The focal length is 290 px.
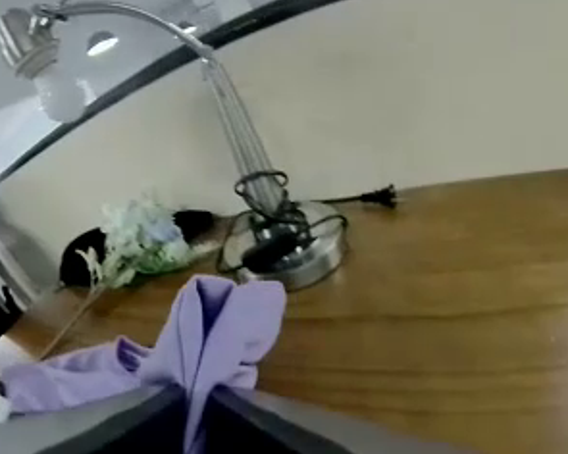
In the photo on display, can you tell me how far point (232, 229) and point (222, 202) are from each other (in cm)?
10.2

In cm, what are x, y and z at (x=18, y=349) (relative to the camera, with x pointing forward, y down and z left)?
(32.9, 20.8, 43.4)

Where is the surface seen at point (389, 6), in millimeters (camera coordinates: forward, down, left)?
(298, -247, -133)

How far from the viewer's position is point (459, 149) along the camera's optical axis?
14.62 inches

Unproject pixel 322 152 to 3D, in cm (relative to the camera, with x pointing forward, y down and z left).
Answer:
(41.0, -10.2, -5.5)

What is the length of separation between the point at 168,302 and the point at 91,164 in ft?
1.173

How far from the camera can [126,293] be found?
394 mm

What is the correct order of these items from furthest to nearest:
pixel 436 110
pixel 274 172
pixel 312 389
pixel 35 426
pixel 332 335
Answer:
pixel 436 110 > pixel 274 172 > pixel 332 335 > pixel 312 389 > pixel 35 426

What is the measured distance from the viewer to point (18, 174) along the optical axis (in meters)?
0.557

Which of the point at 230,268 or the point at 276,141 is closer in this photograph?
the point at 230,268

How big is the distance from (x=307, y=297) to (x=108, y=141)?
0.438 metres

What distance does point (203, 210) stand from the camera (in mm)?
503

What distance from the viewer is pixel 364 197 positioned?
0.407 m

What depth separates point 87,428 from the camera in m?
0.054

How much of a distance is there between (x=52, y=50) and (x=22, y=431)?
309 millimetres

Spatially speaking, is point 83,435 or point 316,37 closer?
point 83,435

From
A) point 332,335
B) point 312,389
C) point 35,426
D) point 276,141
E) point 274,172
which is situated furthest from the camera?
point 276,141

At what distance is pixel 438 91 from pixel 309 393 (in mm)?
359

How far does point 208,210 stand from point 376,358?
0.369 m

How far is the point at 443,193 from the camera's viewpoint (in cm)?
38.4

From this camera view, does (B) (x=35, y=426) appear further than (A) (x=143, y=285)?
No

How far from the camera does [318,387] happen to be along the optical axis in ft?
0.712

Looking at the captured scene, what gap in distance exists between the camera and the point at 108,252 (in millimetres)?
393
